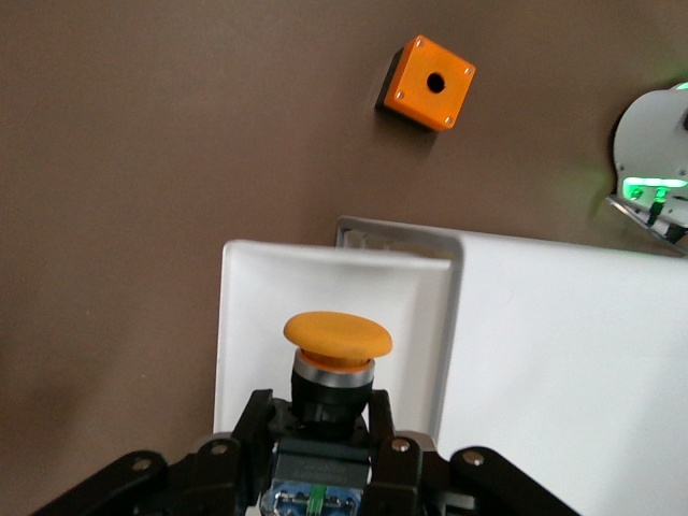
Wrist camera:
The surface at (x=125, y=156) is less than 300mm from camera, true? No.
Of the two, the button located at (x=337, y=360) and the surface at (x=17, y=231), which one is farther back? The surface at (x=17, y=231).
I'd like the distance from the camera to the surface at (x=496, y=112). [millimetres] 543mm.
is the surface at (x=307, y=113) nearer to camera compared to the surface at (x=526, y=116) Yes.
What's the depth to the surface at (x=116, y=100)? [millimetres] 426mm.
